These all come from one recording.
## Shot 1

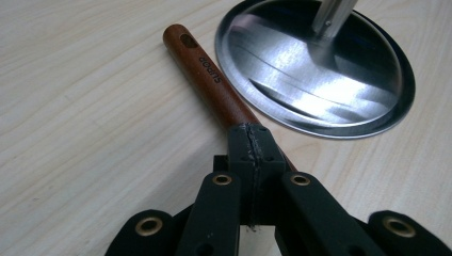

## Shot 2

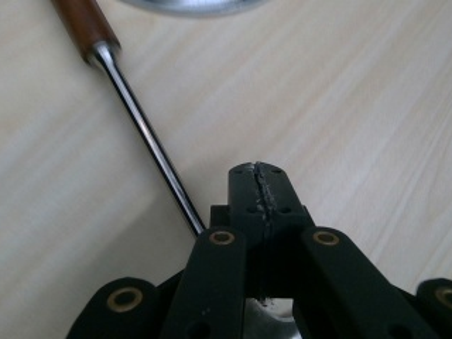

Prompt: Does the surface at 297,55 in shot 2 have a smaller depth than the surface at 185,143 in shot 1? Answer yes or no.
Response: no

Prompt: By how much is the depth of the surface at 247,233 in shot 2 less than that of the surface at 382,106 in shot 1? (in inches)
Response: 3 in

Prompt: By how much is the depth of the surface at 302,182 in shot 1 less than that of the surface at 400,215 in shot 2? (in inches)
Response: 3 in

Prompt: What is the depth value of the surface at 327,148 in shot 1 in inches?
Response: roughly 5 in

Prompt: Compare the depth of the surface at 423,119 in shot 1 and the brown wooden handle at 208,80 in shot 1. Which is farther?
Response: the surface at 423,119 in shot 1

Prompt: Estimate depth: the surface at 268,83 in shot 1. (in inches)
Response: roughly 6 in

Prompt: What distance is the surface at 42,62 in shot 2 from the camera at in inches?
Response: roughly 5 in

